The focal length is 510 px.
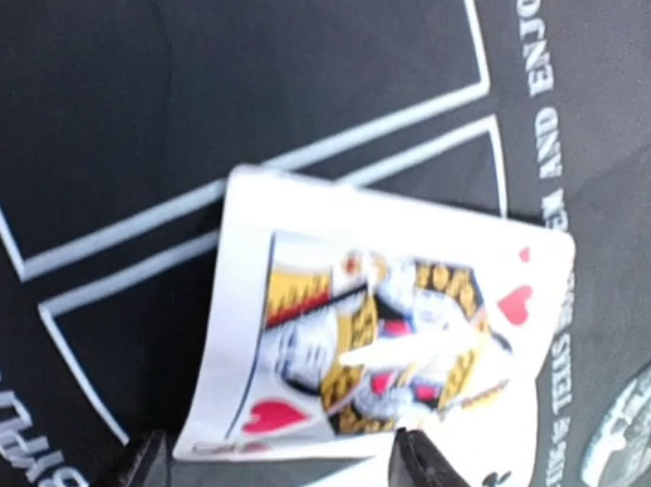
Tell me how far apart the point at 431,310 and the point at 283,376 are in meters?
0.032

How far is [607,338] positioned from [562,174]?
66 millimetres

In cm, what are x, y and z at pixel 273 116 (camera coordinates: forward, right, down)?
(8.3, -0.9, -2.1)

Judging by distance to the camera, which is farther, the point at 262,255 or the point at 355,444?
the point at 355,444

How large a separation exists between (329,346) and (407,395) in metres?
0.024

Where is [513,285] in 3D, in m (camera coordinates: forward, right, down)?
(0.109, 0.042, 0.010)

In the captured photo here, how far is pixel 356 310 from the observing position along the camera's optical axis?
9.6 cm

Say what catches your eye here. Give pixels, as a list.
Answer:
- clear disc (633, 408)

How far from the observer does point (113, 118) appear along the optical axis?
7.3 centimetres

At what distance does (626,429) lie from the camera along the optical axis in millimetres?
171

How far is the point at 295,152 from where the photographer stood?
0.283 ft

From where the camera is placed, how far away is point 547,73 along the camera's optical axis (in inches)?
4.08

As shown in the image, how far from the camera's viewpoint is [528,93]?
4.05 inches

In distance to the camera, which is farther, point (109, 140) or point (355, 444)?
point (355, 444)

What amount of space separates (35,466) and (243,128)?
0.261 feet

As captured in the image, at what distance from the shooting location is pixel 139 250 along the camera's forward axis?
8.1cm

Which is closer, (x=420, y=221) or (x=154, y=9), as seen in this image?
(x=154, y=9)

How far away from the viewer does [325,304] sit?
0.093 metres
